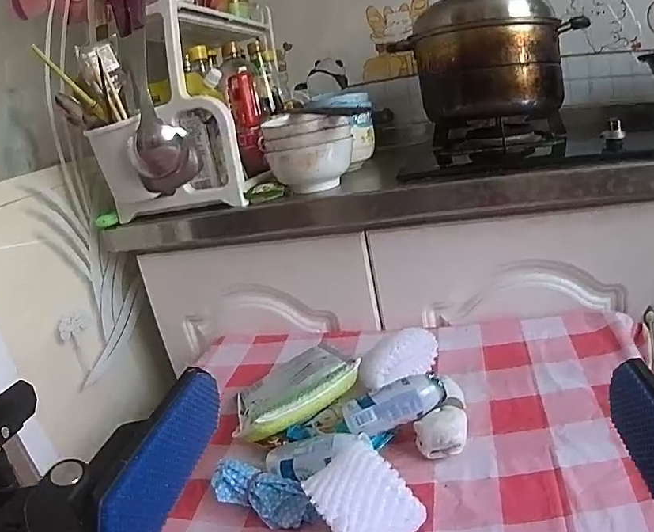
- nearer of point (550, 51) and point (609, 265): point (609, 265)
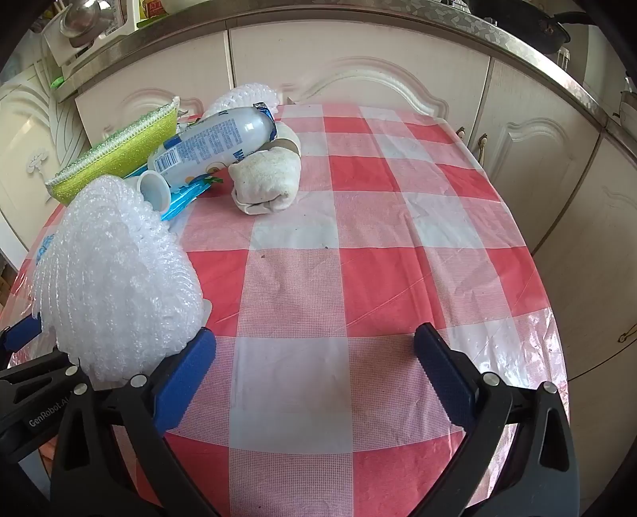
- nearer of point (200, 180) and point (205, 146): point (205, 146)
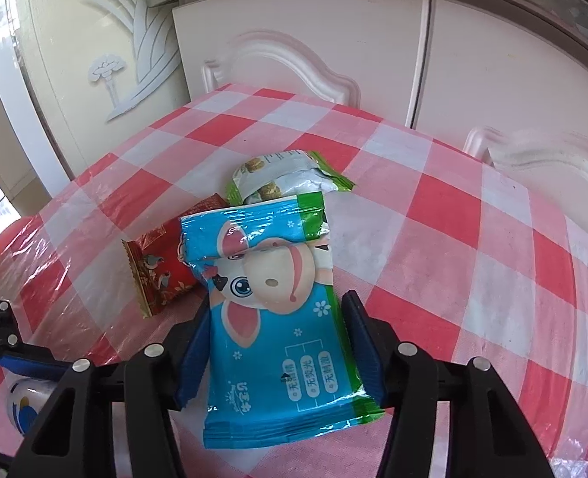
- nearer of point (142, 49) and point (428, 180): point (428, 180)
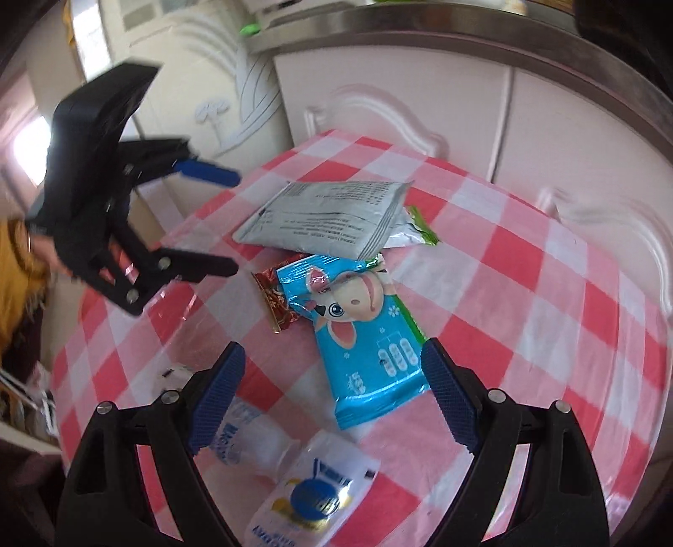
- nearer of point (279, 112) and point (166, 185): point (166, 185)
